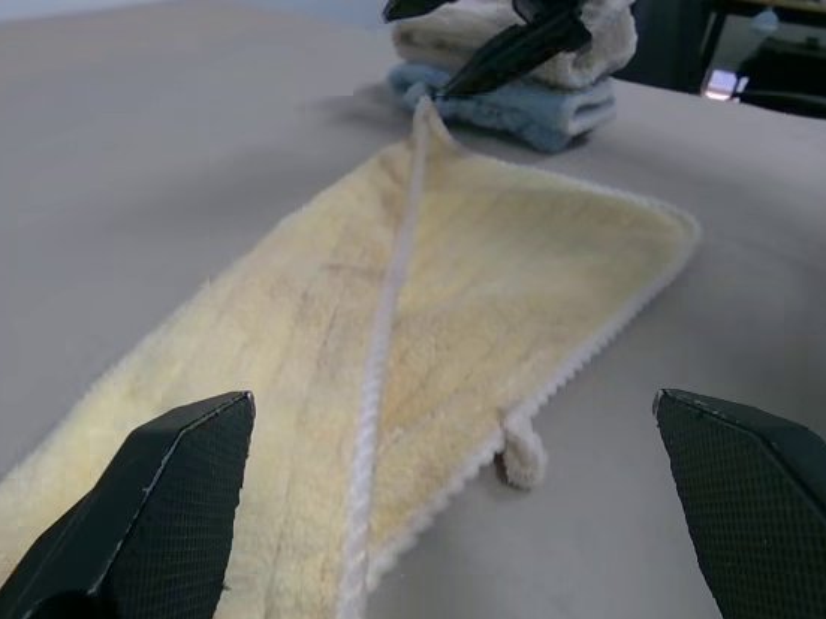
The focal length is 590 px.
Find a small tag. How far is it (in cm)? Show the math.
Pixel: (521, 453)
Edge pixels: (502, 448), (544, 451)
Apparent size = √((544 − 502)² + (451 − 448)²) = 42 px
Physical size ≈ 1.3 cm
Depth = focal length × physical size ÷ apparent size = 590 × 1.3 ÷ 42 = 18.3 cm
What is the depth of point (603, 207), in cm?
34.3
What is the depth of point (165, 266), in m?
0.259
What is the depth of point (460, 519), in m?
0.166
